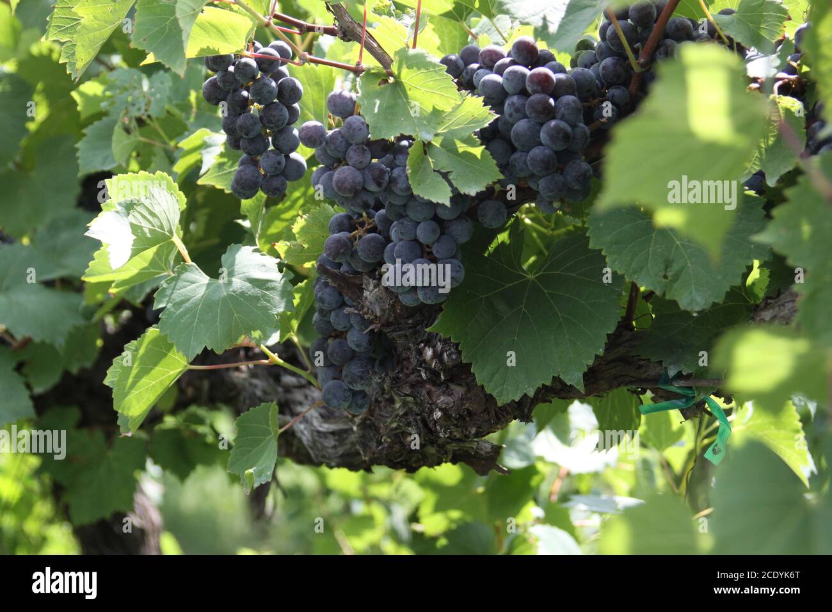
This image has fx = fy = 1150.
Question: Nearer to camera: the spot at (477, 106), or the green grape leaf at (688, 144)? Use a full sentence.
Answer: From the camera's viewpoint, the closer of the spot at (477, 106) and the green grape leaf at (688, 144) is the green grape leaf at (688, 144).

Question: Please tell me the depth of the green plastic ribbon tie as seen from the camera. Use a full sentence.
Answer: The depth of the green plastic ribbon tie is 68.7 cm.

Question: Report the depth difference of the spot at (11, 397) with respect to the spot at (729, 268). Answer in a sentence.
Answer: The depth of the spot at (11, 397) minus the depth of the spot at (729, 268) comes out to 34.9 cm.

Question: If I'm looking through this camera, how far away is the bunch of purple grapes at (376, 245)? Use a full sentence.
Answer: Measured from the camera, the bunch of purple grapes at (376, 245) is 66.7 cm away.

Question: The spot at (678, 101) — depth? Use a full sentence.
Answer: The photo places the spot at (678, 101) at a depth of 43.2 cm.

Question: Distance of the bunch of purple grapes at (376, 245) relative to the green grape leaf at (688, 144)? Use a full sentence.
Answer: As the crow flies, the green grape leaf at (688, 144) to the bunch of purple grapes at (376, 245) is 26.2 cm.

